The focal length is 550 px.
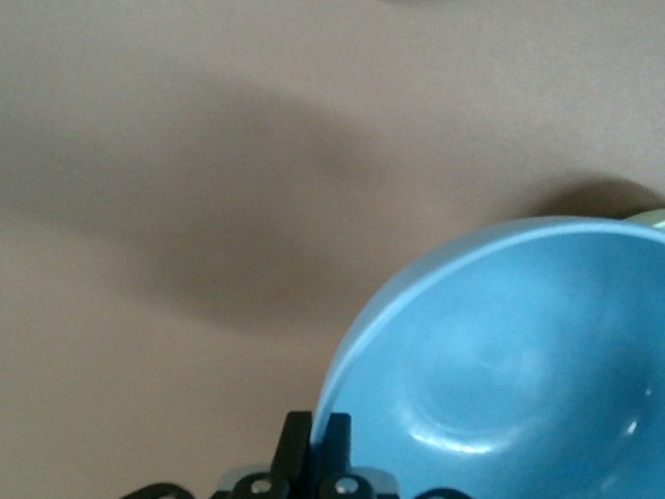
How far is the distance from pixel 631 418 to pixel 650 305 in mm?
46

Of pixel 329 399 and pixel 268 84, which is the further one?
pixel 268 84

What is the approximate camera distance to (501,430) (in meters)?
0.204

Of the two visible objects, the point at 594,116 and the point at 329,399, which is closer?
the point at 329,399

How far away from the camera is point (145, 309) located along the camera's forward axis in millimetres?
330

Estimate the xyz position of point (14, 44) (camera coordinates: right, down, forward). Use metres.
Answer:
(-0.158, -0.102, 0.278)

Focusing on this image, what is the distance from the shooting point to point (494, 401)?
20.2 cm

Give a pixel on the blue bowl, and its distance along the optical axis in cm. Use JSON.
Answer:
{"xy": [560, 393], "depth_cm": 19.9}

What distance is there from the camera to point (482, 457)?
0.203 metres

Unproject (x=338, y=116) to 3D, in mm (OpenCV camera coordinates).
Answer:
(3, -71, 296)

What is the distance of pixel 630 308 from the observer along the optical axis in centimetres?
17.7

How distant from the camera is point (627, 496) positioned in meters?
0.182

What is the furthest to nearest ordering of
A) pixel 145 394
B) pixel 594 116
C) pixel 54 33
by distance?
pixel 145 394, pixel 594 116, pixel 54 33

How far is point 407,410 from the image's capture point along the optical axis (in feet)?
0.647

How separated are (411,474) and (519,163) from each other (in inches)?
7.40

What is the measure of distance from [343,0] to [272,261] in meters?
0.145

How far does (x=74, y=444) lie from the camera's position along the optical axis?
0.361m

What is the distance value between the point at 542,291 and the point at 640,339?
36mm
